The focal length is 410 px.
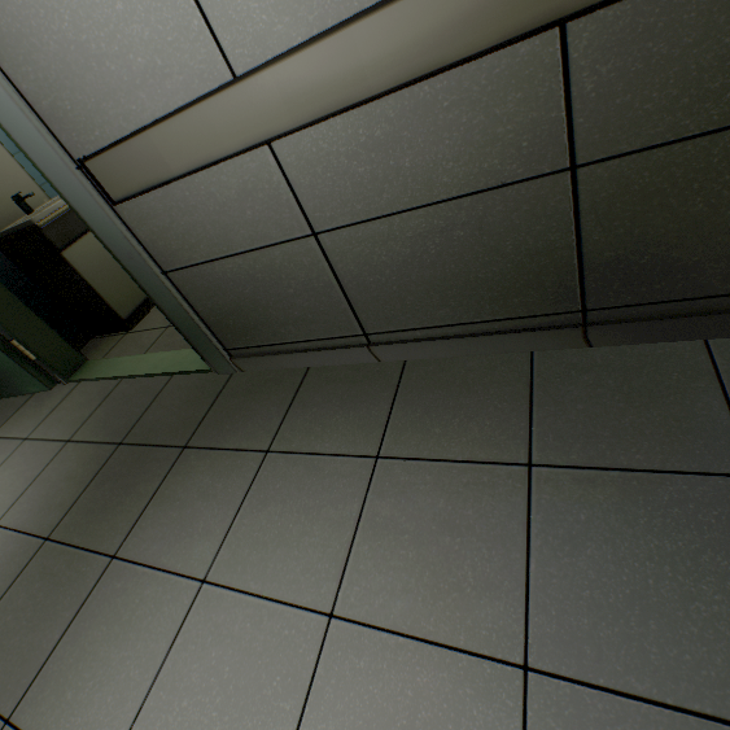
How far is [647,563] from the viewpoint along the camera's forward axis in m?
0.99

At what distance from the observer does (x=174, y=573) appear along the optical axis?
1.47 metres

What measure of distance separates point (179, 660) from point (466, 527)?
929 millimetres

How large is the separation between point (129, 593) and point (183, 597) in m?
0.26

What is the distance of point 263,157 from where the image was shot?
1287 millimetres

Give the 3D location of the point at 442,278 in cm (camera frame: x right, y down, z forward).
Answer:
(27, -31, 144)

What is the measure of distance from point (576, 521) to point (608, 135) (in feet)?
3.18

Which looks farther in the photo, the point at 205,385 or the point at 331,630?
the point at 205,385

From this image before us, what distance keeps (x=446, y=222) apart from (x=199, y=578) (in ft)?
4.68

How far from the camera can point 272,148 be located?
1.26m

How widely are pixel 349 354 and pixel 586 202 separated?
1066 mm

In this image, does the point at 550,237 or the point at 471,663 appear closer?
the point at 471,663

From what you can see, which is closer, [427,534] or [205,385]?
[427,534]

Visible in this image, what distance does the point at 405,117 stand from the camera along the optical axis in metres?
1.09

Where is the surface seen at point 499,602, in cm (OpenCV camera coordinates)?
(33, 58, 104)

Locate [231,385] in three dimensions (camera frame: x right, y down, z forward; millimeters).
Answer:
(-701, 105, 2155)

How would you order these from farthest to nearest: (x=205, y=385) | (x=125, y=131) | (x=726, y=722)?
(x=205, y=385), (x=125, y=131), (x=726, y=722)

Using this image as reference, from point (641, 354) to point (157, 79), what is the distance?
1.73 meters

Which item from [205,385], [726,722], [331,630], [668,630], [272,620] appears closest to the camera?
[726,722]

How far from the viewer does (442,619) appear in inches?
42.0

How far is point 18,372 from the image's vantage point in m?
2.85

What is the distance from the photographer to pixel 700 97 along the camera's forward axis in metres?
0.91

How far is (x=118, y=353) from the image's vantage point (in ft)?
9.94
